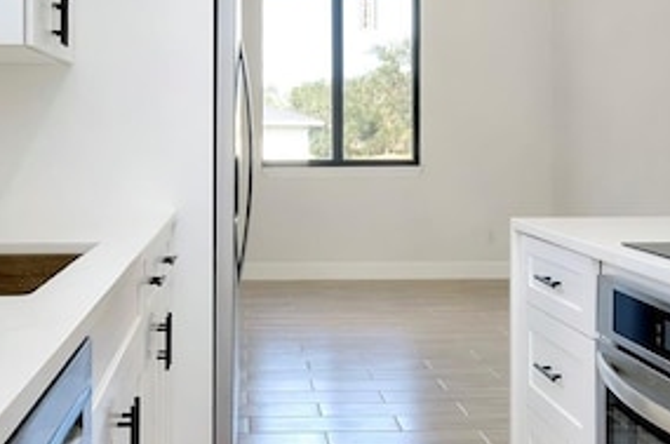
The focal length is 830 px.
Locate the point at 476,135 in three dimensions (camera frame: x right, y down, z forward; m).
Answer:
(1.10, -0.70, 6.69)

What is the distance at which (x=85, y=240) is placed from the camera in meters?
1.81

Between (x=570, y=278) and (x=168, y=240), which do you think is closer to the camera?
(x=570, y=278)

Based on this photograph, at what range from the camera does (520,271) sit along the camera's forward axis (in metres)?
2.30

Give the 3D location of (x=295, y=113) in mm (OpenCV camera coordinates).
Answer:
(-328, -864, 6550)

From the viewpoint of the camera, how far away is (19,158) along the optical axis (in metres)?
2.51

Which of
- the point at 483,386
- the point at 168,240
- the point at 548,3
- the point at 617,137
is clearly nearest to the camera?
the point at 168,240

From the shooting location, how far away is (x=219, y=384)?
8.66ft

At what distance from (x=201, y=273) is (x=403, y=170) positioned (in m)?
4.17

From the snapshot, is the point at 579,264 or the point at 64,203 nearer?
the point at 579,264

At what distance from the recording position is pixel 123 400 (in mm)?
1502

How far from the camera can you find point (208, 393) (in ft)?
8.56

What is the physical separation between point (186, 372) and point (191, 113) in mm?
809

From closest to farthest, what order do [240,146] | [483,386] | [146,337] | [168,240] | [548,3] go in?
[146,337], [168,240], [240,146], [483,386], [548,3]

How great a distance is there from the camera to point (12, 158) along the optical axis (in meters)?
2.51

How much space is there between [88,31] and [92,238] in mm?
952

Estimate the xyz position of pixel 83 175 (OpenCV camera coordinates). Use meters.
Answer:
(-0.79, -0.15, 2.53)

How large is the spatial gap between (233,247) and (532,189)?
4519mm

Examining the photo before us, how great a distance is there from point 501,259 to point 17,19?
5.25 metres

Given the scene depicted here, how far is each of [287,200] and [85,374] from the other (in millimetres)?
5432

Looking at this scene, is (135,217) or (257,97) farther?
(257,97)

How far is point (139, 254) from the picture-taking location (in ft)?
5.39

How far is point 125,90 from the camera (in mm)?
2535
